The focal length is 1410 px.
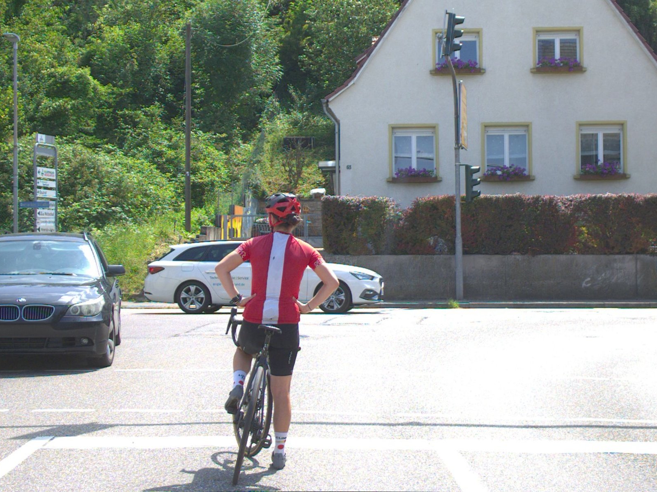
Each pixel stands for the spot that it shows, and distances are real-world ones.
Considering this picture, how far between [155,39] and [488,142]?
908 inches

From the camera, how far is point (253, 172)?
59.3m

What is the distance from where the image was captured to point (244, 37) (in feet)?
189

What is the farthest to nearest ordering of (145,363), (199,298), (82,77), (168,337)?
(82,77) → (199,298) → (168,337) → (145,363)

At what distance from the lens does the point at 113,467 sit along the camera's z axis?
348 inches

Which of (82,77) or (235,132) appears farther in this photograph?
(235,132)

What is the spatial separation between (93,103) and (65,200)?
1347cm

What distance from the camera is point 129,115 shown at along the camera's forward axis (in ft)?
187

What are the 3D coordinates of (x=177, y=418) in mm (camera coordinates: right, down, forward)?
(-1187, 1352, 11071)

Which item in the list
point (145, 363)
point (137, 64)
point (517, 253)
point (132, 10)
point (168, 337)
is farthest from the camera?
point (132, 10)

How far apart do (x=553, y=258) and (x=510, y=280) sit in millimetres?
1147

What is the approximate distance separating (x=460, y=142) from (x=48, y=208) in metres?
11.6

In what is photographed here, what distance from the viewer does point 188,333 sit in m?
20.3

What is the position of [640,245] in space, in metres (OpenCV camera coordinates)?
(7.35, -0.01, 33.16)

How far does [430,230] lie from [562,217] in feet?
10.3

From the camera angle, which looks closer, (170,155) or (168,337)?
(168,337)

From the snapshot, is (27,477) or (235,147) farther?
(235,147)

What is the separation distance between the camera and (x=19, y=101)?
40.5 meters

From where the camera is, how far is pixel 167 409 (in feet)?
38.3

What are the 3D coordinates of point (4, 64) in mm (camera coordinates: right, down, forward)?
(-9688, -5391, 41944)

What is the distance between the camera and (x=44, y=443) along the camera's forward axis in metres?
9.77

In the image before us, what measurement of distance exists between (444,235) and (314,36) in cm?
3696

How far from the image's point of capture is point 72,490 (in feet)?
26.6
